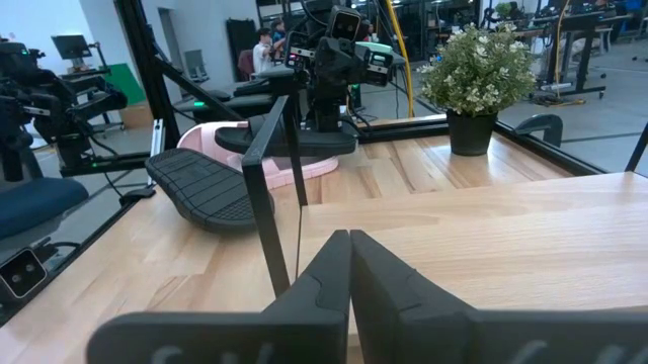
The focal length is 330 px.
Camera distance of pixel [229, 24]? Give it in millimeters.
5788 mm or so.
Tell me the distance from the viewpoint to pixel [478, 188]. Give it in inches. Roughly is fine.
Around 16 in.
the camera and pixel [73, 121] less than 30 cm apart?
No.
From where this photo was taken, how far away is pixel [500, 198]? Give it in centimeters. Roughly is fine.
Around 37 cm.
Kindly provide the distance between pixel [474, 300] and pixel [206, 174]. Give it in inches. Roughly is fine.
Just about 15 in.
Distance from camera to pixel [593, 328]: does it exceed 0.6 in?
Yes.
